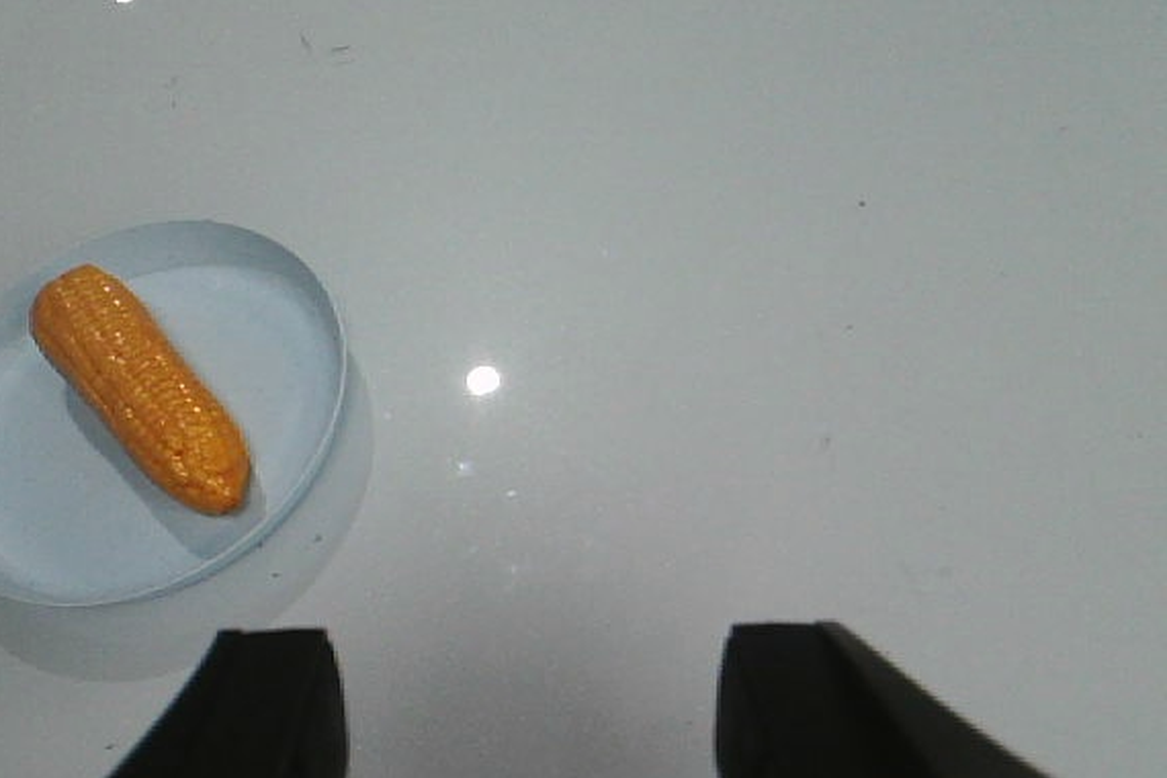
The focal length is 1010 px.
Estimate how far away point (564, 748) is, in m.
0.344
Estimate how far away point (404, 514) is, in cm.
39.5
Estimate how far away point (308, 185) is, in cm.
48.8
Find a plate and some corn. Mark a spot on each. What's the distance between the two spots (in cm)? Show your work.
Plate: at (31, 496), depth ≈ 42.3 cm
Corn: at (91, 326), depth ≈ 40.8 cm
Offset across the image ≈ 7.6 cm
Depth offset = 42.3 - 40.8 = 1.5 cm
Total distance = sqrt(offset across the image^2 + depth offset^2) = sqrt(7.6^2 + 1.5^2) = 7.7 cm
